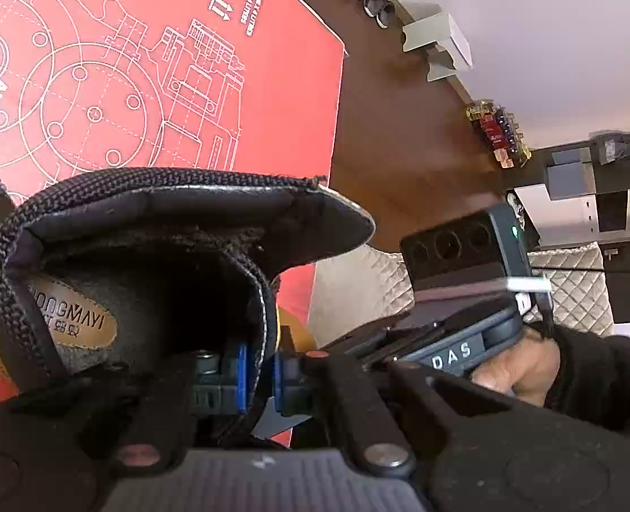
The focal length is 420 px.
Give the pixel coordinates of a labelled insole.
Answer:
[75,319]

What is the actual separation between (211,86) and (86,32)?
12.1 centimetres

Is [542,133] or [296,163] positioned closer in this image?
[296,163]

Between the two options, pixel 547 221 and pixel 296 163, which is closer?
pixel 296 163

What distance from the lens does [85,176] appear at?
10.2 centimetres

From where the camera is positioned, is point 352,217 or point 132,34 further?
point 132,34

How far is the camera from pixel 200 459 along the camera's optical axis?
0.059m

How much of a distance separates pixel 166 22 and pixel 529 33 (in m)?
2.659

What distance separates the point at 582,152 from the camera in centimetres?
310.4

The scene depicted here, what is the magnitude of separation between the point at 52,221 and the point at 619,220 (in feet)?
14.325

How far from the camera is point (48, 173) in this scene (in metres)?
0.225

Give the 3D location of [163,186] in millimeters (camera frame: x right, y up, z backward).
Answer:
(-45, 20, -117)

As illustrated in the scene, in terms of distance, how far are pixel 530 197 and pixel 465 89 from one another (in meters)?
1.309

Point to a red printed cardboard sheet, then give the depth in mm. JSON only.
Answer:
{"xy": [137, 60], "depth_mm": 275}

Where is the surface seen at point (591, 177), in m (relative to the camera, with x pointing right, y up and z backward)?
(2.499, 0.647, -3.109)

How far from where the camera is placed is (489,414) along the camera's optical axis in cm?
7.4

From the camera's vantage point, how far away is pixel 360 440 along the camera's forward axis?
65 mm

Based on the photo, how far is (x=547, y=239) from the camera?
3812mm

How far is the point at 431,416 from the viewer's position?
2.92 inches

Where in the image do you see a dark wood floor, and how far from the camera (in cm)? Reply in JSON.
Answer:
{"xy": [391, 110], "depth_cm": 199.9}
